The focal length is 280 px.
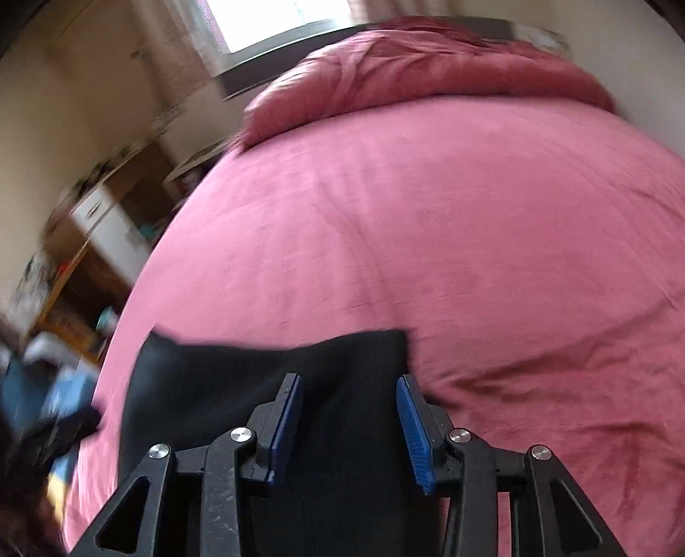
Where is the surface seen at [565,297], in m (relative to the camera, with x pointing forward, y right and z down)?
(0.208, 0.212, 0.012)

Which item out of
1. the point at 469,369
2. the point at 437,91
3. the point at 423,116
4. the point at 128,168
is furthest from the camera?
the point at 128,168

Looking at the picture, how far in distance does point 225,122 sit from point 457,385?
1843 millimetres

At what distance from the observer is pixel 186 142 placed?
4.985 ft

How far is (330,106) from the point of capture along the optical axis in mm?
856

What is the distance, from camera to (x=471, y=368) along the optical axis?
197mm

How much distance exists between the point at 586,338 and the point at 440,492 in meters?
0.219

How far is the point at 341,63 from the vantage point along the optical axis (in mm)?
821

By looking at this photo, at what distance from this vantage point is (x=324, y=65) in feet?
2.720

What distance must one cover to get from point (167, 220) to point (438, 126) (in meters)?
1.839

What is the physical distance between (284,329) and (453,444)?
0.231 metres

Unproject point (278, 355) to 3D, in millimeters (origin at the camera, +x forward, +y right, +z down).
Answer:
(194, -46, 54)

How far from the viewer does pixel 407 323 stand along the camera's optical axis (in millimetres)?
243

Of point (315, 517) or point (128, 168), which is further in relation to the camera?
point (128, 168)

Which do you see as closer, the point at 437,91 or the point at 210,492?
the point at 210,492

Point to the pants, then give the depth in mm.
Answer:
(239, 385), 185 mm

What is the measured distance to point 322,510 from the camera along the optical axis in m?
0.119

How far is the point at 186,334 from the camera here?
0.324m
